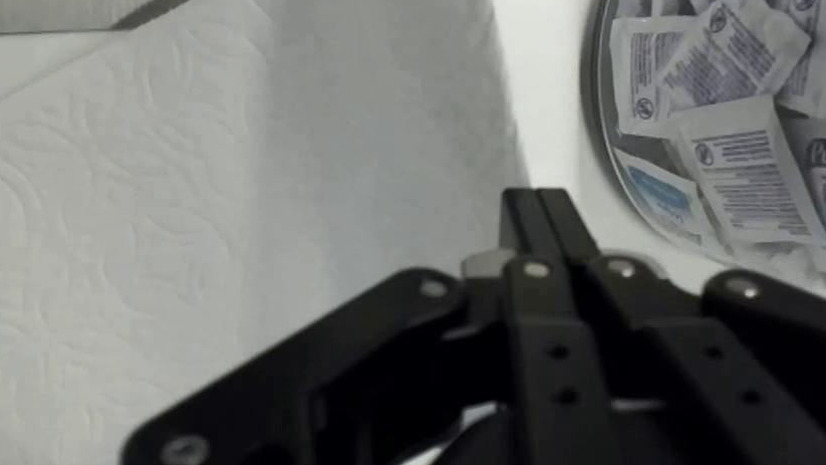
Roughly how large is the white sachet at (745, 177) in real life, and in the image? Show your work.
Physical size: about 5.9 cm
Opposite edges: (716, 104), (771, 241)
Size in pixels = sqrt((771 - 716)^2 + (241 - 104)^2) = 148 px
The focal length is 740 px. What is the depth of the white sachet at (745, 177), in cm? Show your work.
Distance = focal length * physical size / size in pixels = 740 * 5.9 / 148 = 29.5 cm
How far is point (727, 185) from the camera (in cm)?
29.9
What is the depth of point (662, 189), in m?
0.339
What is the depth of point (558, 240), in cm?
14.1
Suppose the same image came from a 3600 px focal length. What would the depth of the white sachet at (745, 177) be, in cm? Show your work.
Distance = focal length * physical size / size in pixels = 3600 * 5.9 / 148 = 143.5 cm
